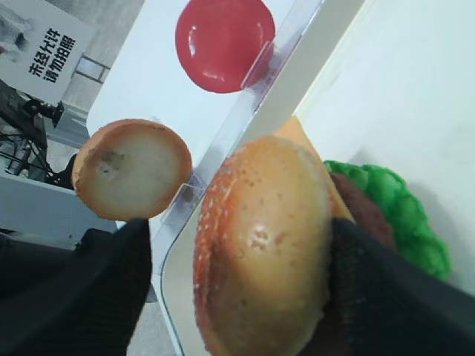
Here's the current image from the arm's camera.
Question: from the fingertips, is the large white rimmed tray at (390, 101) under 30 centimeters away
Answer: yes

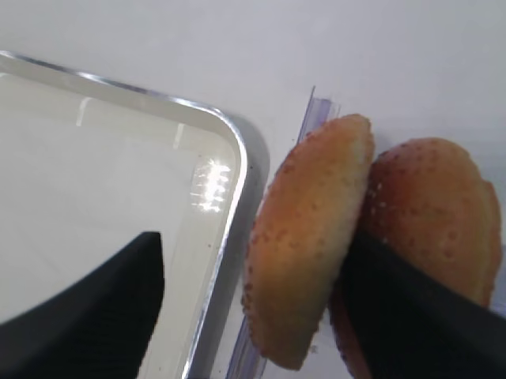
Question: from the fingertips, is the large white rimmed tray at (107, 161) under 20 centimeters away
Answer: yes

